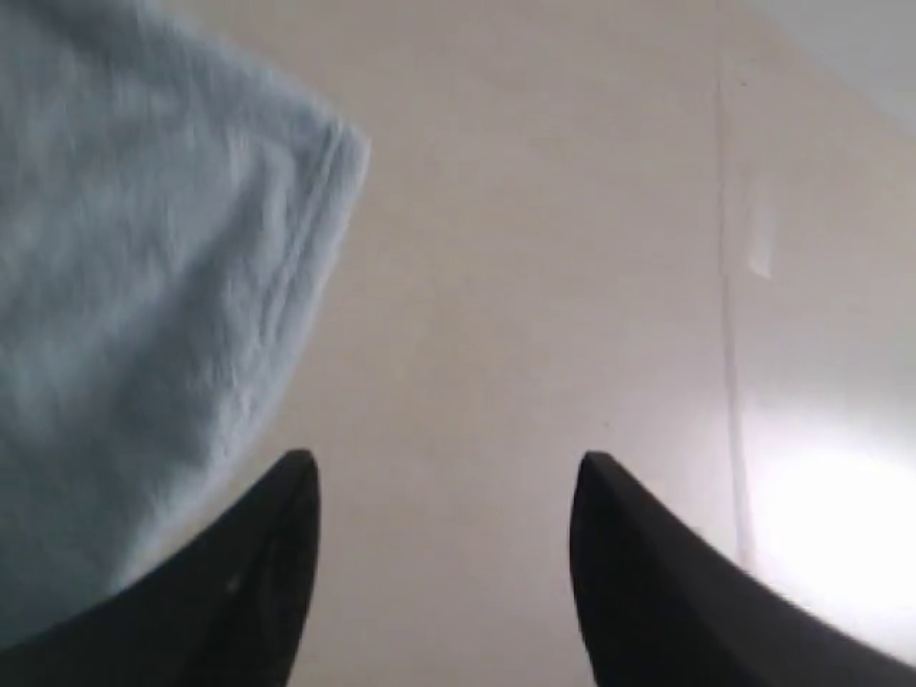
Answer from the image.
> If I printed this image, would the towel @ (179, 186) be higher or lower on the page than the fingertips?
The towel @ (179, 186) is higher in the image.
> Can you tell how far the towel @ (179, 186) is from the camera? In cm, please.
Approximately 27.0 cm.
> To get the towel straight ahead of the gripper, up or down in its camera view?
That's a move up.
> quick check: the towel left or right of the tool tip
Pretty sure it's left.
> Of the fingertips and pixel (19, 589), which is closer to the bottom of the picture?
Pixel (19, 589) is nearer the bottom of the picture than the fingertips.
